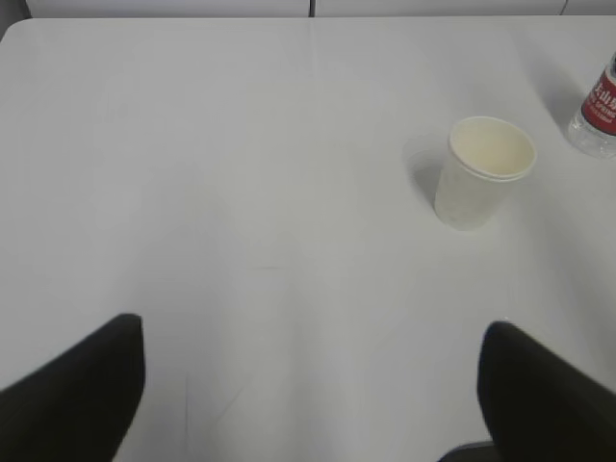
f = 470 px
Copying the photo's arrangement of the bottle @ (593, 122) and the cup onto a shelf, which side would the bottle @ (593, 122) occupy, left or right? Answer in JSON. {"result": "right"}
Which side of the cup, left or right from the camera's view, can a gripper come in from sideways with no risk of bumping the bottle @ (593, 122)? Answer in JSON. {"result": "left"}
